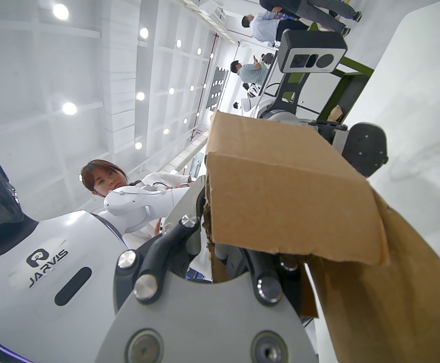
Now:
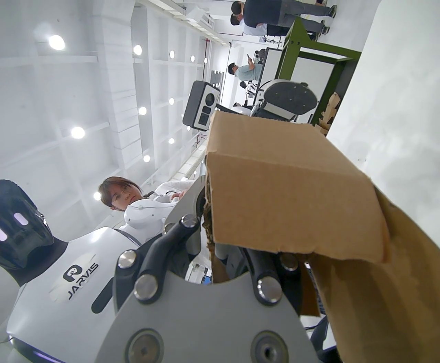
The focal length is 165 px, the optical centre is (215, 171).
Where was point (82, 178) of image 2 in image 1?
[68, 156]
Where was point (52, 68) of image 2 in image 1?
[51, 38]
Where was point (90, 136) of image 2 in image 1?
[82, 114]
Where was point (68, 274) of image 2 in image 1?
[33, 258]
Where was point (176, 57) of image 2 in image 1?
[182, 47]
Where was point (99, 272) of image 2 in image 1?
[68, 260]
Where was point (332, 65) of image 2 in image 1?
[339, 78]
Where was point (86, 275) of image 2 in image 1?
[53, 262]
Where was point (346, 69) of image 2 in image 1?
[353, 84]
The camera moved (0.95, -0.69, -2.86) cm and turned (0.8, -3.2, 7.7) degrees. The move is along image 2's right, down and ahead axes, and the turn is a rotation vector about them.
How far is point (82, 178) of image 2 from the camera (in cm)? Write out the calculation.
Same point in image 1: (68, 156)
Lens distortion: too large to triangulate
Depth ≈ 360.9 cm
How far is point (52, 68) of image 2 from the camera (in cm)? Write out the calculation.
Same point in image 1: (51, 38)
Lens distortion: too large to triangulate
Depth ≈ 270.1 cm
